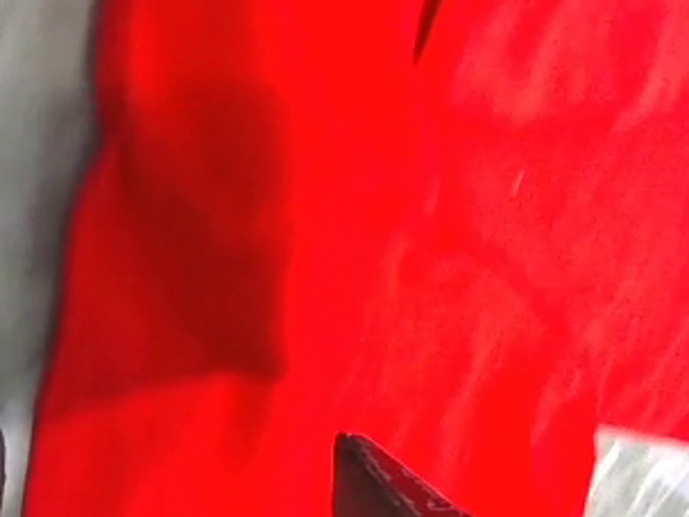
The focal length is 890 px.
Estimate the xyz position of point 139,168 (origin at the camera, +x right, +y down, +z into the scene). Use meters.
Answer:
(-0.032, -0.014, 0.139)

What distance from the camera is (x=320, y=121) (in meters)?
0.149

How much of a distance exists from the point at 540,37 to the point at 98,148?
101 millimetres

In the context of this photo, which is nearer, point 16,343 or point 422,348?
point 16,343

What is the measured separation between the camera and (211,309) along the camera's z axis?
0.158 meters

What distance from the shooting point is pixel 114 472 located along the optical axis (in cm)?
16.2

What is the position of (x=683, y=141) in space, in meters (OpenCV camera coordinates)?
(0.093, -0.032, 0.269)

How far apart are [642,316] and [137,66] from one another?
0.704 ft

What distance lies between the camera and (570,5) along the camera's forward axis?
0.200 meters

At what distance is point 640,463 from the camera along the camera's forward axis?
0.371 meters

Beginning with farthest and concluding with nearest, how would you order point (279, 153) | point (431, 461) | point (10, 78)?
point (431, 461), point (279, 153), point (10, 78)

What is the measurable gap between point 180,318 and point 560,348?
14.3cm

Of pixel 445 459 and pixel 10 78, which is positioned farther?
pixel 445 459

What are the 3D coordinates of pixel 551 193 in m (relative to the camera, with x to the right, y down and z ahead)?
(0.050, -0.015, 0.233)

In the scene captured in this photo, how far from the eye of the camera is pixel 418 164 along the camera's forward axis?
172 millimetres

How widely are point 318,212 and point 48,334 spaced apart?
51 mm

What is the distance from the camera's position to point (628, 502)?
38.1cm

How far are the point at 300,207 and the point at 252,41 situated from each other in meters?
0.030

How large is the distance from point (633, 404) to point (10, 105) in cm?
26.1

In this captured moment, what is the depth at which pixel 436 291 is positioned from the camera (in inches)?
8.39

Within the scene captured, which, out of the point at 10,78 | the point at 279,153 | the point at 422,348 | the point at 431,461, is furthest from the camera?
the point at 431,461

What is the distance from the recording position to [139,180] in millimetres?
140

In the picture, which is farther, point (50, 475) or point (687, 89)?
point (687, 89)
